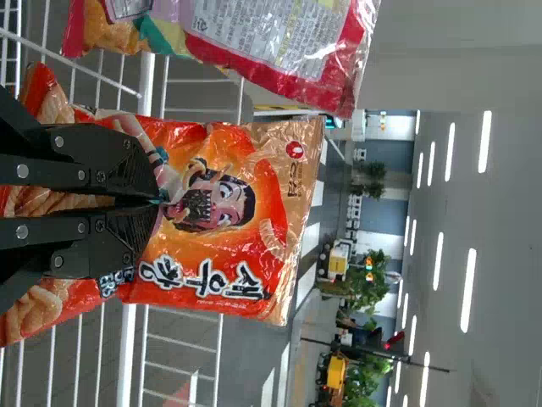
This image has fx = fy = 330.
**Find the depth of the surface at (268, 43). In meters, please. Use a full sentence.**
The surface at (268, 43) sits 0.230 meters from the camera.

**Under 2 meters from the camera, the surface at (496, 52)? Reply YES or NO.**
YES

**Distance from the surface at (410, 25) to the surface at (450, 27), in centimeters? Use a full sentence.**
The surface at (410, 25) lies at a distance from the surface at (450, 27) of about 13.1 centimeters.

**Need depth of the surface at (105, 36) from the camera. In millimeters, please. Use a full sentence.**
The surface at (105, 36) is at a depth of 231 millimeters.

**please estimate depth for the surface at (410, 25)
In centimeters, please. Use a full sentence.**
From the viewpoint of this photo, the surface at (410, 25) is 118.4 centimeters away.

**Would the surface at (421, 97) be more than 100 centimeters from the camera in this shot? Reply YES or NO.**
YES

